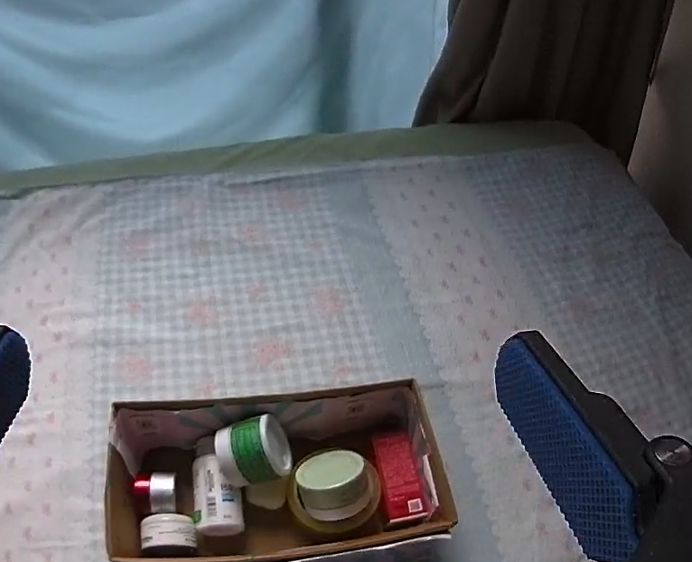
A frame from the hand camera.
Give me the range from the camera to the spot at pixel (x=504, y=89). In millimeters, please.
998 mm.
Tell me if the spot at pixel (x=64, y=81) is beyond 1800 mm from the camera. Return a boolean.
False
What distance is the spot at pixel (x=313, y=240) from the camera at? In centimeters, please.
81.5 cm.
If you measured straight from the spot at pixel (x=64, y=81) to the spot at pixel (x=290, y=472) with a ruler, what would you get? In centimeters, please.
88.5 cm.
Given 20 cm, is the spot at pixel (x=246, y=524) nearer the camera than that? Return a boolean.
False
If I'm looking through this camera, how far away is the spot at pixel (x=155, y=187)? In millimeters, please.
851 mm.
